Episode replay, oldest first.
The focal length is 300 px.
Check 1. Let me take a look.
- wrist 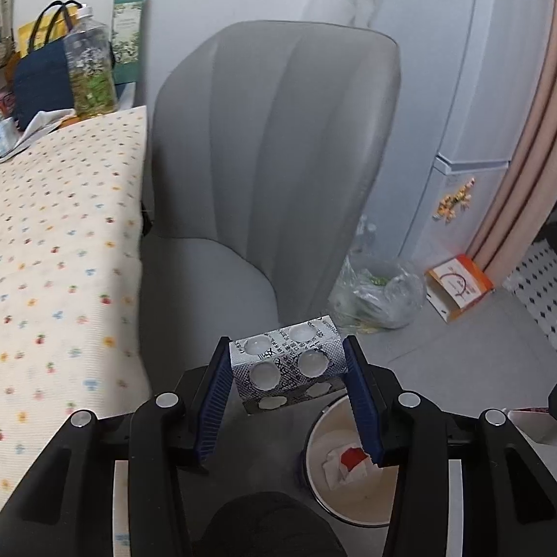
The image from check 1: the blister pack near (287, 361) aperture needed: 4.3 cm
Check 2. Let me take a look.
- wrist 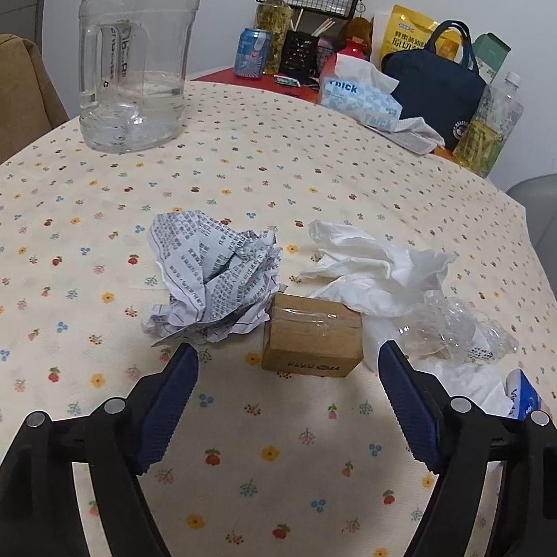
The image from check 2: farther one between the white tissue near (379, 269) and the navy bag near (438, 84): the navy bag
